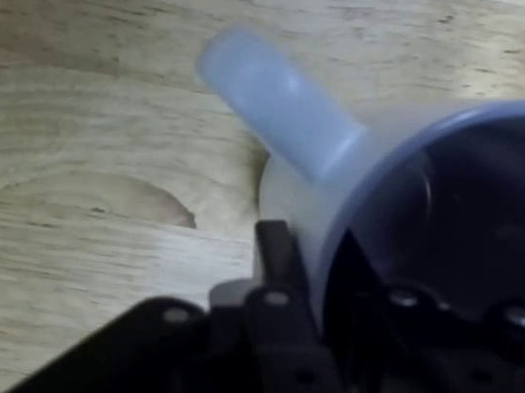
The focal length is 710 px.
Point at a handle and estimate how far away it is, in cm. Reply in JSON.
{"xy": [283, 104], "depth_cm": 17.7}
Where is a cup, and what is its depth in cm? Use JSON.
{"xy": [502, 198], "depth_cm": 20.9}
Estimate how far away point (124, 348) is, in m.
0.111
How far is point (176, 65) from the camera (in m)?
0.258
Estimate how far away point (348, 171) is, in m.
0.150
